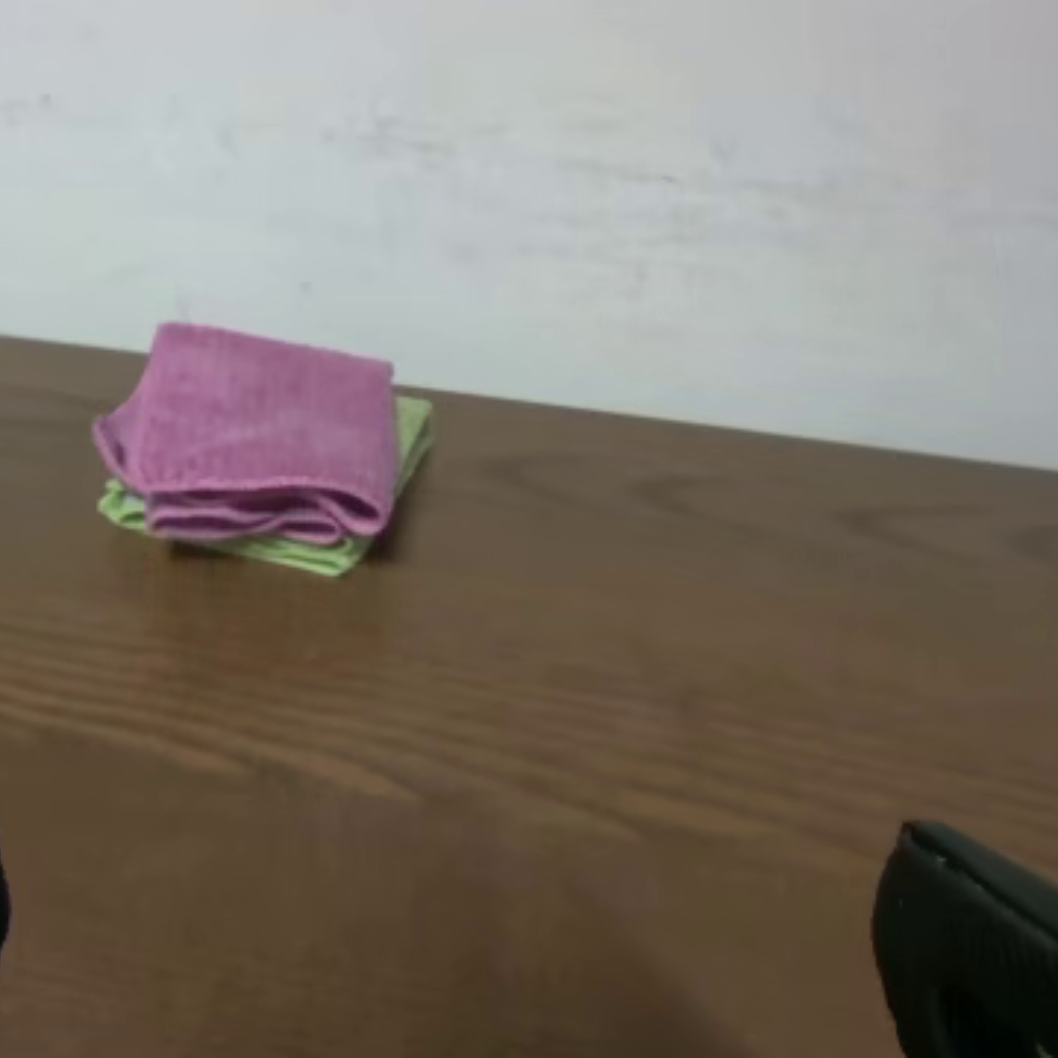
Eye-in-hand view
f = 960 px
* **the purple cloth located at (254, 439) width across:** 0.148 m
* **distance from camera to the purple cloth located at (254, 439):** 0.423 m
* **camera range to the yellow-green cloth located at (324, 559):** 0.438 m
